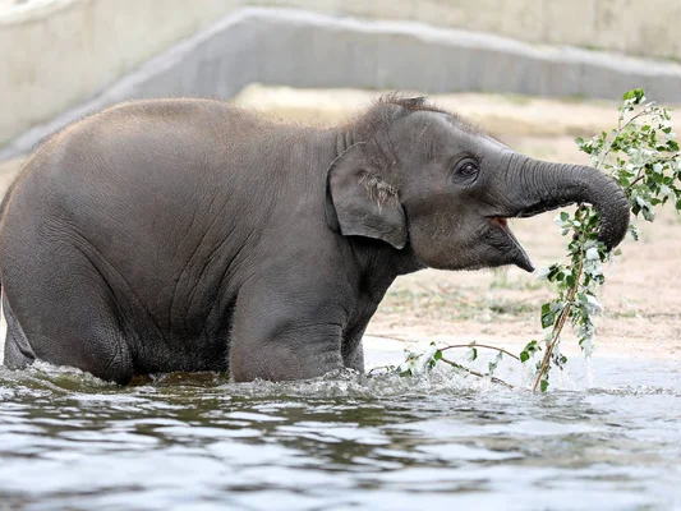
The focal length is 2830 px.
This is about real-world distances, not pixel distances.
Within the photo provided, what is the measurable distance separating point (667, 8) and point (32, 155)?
21618 mm

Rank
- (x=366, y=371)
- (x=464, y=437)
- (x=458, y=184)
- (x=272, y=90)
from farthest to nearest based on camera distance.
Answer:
(x=272, y=90) → (x=366, y=371) → (x=458, y=184) → (x=464, y=437)

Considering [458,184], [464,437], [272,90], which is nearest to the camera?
[464,437]

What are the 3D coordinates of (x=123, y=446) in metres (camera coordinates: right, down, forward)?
(-0.82, 0.72, 10.65)

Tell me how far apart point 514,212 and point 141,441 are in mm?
2961

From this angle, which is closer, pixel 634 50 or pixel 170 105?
pixel 170 105

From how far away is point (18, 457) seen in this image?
10.3m

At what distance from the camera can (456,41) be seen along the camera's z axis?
3341 centimetres

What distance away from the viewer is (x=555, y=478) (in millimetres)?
9705

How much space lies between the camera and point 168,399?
1298cm

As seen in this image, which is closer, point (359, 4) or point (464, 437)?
point (464, 437)

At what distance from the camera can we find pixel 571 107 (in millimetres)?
33164

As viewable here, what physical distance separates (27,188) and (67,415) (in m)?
1.76

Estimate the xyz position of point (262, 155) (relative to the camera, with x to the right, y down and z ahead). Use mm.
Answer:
(-376, -484, 13671)

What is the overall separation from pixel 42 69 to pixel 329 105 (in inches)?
136

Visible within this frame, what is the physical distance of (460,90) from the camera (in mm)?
33348

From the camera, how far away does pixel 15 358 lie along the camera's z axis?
46.0 feet

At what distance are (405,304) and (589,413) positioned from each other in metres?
8.72

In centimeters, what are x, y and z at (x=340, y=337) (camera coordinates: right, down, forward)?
(0, 39, 1338)

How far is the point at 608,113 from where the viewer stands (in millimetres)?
32916

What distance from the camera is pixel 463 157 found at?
43.9 feet

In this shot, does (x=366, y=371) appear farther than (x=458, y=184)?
Yes

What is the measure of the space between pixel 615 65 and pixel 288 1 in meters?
4.18
